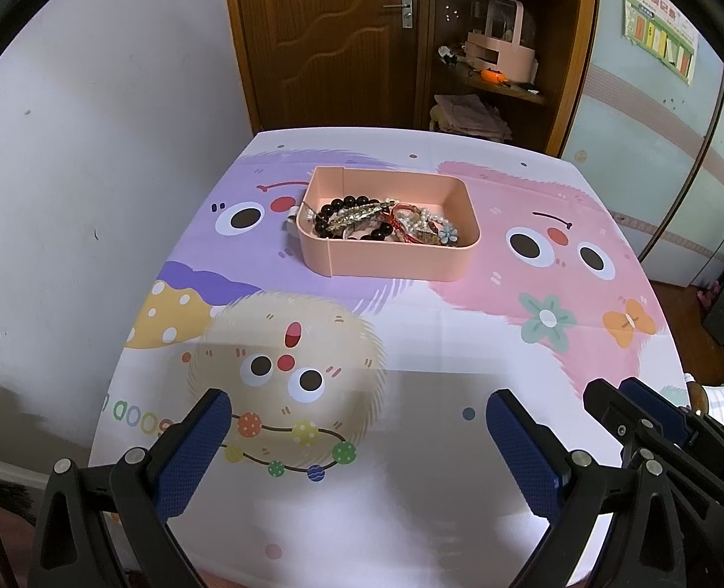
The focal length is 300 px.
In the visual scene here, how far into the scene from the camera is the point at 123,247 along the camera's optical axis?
66.8cm

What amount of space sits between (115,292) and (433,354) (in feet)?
2.823

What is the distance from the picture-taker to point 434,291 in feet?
0.938

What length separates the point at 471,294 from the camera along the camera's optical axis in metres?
0.284

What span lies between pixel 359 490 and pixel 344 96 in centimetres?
155.7

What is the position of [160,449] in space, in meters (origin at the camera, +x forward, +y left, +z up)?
(0.064, 0.057, -0.043)

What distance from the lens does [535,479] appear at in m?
0.065

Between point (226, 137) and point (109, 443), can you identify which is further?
point (226, 137)

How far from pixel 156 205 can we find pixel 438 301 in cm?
95.1

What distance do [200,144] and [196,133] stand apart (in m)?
0.056

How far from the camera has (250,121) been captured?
136.1 centimetres

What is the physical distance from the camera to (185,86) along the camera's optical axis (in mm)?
781

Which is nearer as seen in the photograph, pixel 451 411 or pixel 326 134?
pixel 451 411

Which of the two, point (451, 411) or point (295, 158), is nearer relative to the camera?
point (451, 411)

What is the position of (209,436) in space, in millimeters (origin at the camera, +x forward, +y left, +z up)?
(84, 51, -47)

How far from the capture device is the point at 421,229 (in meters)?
0.309

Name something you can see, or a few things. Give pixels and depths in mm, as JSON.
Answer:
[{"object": "pink tray", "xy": [397, 260], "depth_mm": 275}, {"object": "cartoon-printed tablecloth", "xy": [407, 465], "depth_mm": 192}, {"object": "jewelry", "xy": [382, 218], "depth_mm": 306}]

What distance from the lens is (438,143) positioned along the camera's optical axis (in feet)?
1.593
